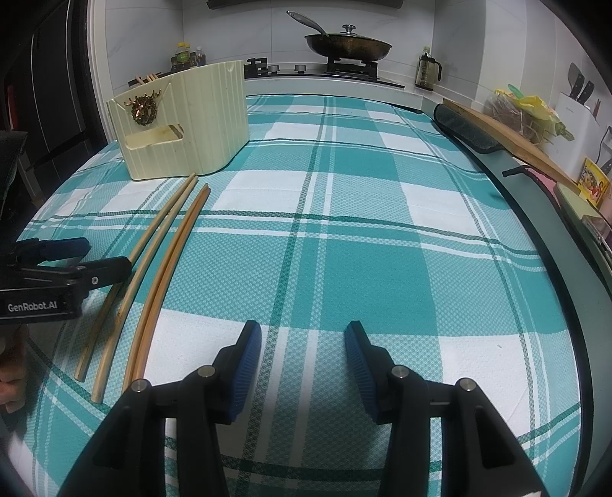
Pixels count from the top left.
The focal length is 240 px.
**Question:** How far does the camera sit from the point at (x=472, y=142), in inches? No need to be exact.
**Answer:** Close to 11 in.

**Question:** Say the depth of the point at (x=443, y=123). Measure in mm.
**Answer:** Roughly 371 mm.

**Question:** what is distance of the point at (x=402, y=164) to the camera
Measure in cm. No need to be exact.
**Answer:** Somewhere near 26 cm.

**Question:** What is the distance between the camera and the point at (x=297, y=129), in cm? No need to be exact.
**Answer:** The depth is 33 cm.

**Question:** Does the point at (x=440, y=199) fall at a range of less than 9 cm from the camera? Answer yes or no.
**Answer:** no

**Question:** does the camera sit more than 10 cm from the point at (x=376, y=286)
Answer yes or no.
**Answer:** yes

